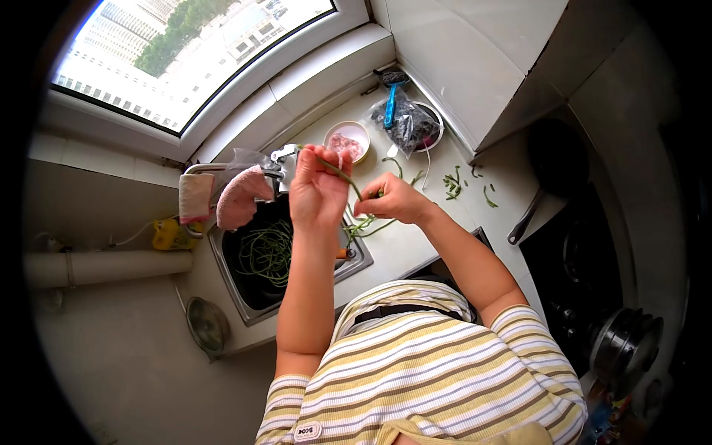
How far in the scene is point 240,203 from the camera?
49.9 cm

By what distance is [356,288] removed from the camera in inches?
25.70

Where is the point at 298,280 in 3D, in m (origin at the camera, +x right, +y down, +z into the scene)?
(-0.094, 0.074, 0.299)

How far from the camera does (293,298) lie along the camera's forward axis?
0.998ft

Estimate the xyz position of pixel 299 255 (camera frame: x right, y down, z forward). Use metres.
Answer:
(-0.091, 0.038, 0.296)

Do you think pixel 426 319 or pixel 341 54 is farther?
pixel 341 54

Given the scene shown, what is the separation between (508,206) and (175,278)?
4.728ft

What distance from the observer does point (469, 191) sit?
609 millimetres

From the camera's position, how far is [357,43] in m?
0.510

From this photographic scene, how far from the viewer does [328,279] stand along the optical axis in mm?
312

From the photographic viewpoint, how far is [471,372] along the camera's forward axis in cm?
17.9

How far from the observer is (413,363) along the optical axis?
209 mm

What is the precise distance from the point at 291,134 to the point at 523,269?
0.881m

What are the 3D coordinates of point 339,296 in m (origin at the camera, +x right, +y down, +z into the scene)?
(-0.082, 0.207, 0.654)

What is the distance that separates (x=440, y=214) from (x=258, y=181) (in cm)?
42.5

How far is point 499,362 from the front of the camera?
0.573 ft

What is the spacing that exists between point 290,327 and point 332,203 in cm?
19.0

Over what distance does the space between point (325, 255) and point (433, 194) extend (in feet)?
1.410

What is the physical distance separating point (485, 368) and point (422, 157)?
56.5 centimetres

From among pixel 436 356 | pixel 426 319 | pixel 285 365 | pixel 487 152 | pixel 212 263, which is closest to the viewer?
pixel 436 356

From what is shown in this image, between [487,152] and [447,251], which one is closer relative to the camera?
[447,251]

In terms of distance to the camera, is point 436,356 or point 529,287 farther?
point 529,287

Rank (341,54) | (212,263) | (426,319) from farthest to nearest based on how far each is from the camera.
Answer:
(212,263) > (341,54) > (426,319)
